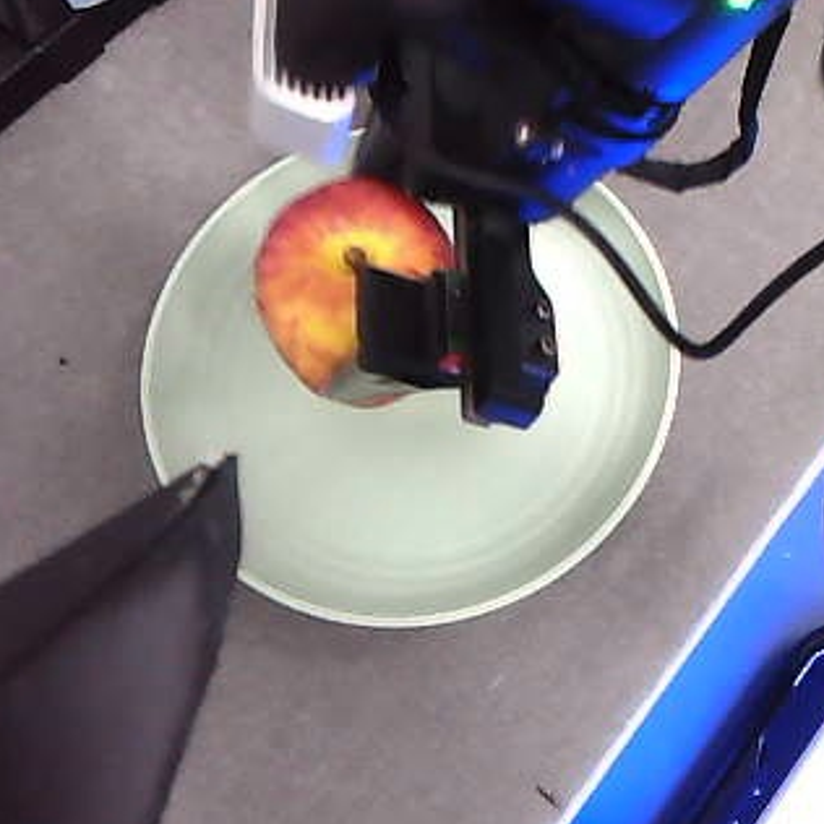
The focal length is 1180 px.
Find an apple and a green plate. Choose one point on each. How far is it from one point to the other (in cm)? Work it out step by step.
Apple: pixel (348, 222), depth ≈ 31.5 cm
Green plate: pixel (400, 515), depth ≈ 43.6 cm
Difference in the image plane ≈ 10.5 cm
Depth difference = 43.6 − 31.5 = 12.1 cm
Straight-line distance = √(difference in the image plane² + depth difference²) = √(10.5² + 12.1²) = 16.0 cm
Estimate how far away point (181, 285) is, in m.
0.457
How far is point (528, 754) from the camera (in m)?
0.402
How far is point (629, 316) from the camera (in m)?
0.460
